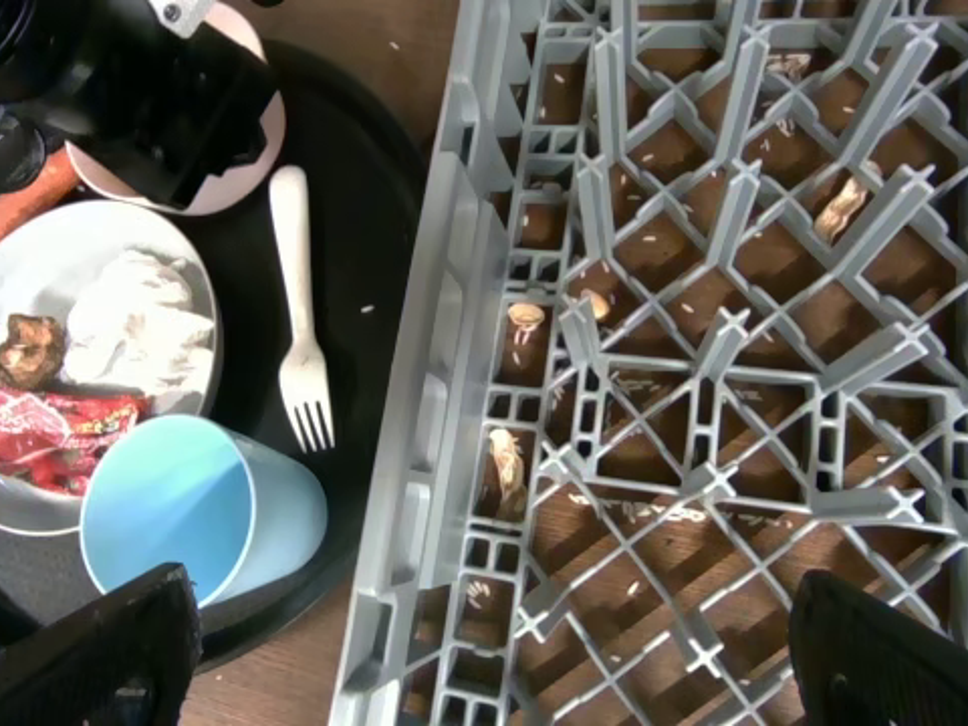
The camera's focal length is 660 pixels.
If the image were rotated 180 degrees, which side of the light-blue cup would the red wrapper be on, left or right? Answer: right
If the camera panned right, would the red wrapper's distance from the centre of the view grow? Answer: yes
